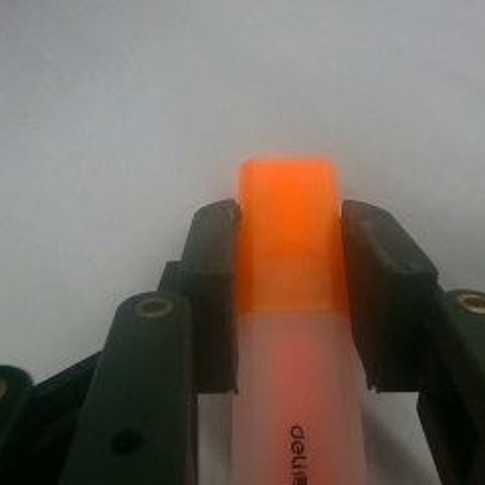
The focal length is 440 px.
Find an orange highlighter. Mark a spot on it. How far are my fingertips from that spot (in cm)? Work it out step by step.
Where the fingertips would meet: pixel (292, 267), depth ~ 11.2 cm
Orange highlighter: pixel (289, 294), depth ~ 8.0 cm
Ahead = object depth - fingertip depth = 8.0 - 11.2 = -3.2 cm
Right of the fingertips ~ -0.3 cm
Down from the fingertips ~ 0.3 cm
Distance = sqrt(ahead**2 + right**2 + down**2) = sqrt((-3.2)**2 + (-0.3)**2 + 0.3**2) = 3.2 cm
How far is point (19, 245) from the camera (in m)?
0.112
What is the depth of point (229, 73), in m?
0.143
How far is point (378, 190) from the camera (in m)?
0.122
